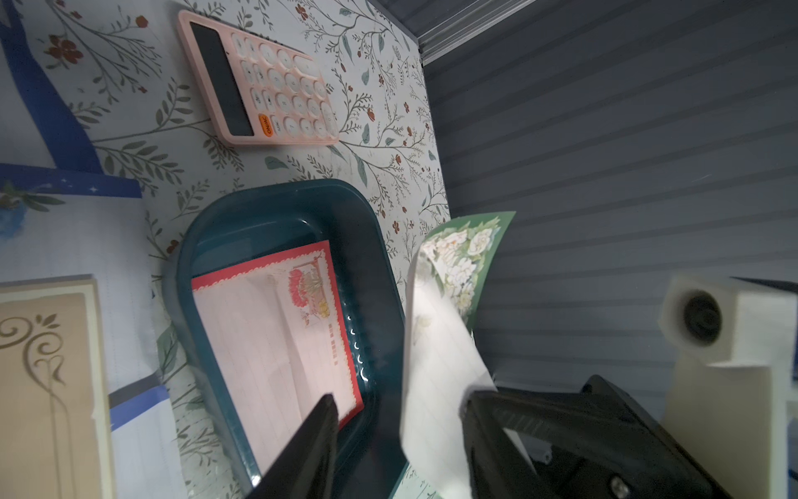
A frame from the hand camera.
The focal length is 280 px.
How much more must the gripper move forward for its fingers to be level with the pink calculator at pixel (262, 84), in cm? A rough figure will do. 21 cm
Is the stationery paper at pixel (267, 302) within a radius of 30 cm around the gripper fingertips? yes
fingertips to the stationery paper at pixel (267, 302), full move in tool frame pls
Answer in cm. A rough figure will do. 10 cm left; 5 cm down; 12 cm forward
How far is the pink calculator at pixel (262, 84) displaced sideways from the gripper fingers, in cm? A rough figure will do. 11 cm left
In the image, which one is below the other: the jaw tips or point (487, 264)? the jaw tips
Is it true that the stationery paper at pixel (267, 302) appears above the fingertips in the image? yes
